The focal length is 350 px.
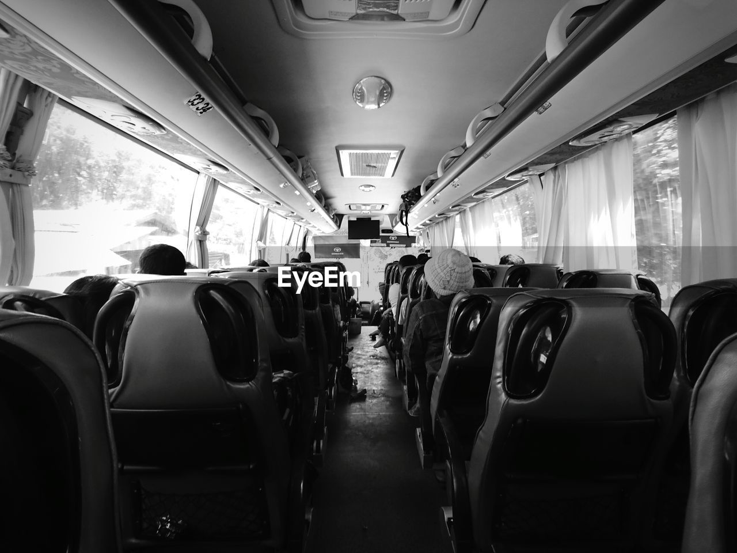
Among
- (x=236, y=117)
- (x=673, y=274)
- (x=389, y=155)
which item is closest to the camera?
(x=236, y=117)

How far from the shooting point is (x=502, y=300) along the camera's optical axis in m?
1.72

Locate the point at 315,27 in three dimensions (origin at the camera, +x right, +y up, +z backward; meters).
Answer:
(-0.39, 1.82, -2.57)

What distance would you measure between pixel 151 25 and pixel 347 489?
289 cm

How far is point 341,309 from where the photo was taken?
5766 millimetres

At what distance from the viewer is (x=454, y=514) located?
1.58 m

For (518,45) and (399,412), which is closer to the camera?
(518,45)

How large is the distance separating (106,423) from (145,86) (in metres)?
2.25

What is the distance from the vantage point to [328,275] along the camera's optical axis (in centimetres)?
495

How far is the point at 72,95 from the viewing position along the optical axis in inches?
99.1

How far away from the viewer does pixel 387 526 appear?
211 cm

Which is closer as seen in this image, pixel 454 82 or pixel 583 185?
pixel 454 82

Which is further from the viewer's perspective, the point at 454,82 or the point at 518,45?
the point at 454,82

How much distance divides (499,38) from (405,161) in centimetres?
356

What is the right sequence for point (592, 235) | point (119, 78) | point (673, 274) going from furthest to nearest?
point (592, 235) → point (673, 274) → point (119, 78)

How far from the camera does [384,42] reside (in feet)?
9.05

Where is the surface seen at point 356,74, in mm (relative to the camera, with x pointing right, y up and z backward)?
(-116, 1892, -3275)

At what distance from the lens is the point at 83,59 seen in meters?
1.80

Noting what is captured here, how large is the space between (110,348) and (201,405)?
39cm

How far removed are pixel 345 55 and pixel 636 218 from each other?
3381mm

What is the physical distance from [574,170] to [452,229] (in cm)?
654

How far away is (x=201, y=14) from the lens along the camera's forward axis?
2.06 metres

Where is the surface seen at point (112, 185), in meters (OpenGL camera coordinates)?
(-2.77, 0.98, -3.79)
